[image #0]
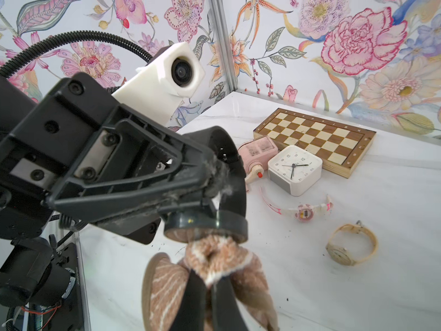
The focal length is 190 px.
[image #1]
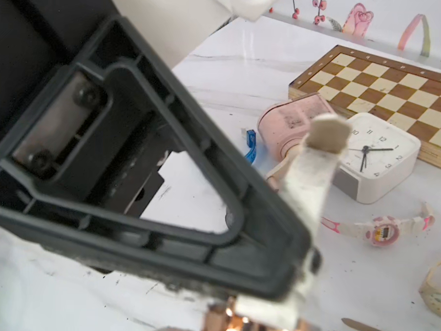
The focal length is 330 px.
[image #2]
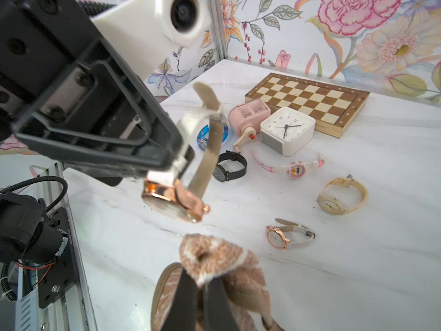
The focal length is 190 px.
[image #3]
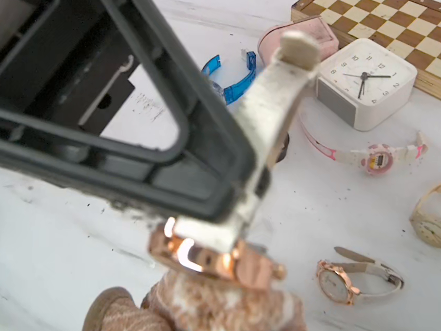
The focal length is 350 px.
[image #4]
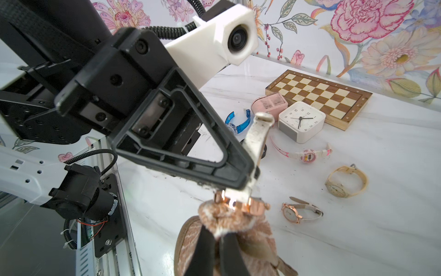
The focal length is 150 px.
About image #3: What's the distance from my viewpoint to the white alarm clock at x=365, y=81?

15.7 inches.

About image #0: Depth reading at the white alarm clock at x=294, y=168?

16.0 inches.

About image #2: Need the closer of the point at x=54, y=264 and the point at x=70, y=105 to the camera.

The point at x=70, y=105.

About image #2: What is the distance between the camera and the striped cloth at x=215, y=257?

3.0 inches.

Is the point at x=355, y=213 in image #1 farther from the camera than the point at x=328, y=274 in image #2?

Yes.

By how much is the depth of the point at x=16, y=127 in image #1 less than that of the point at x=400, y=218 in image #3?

10.7 inches.

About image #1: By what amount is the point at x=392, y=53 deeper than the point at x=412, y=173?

7.7 inches.

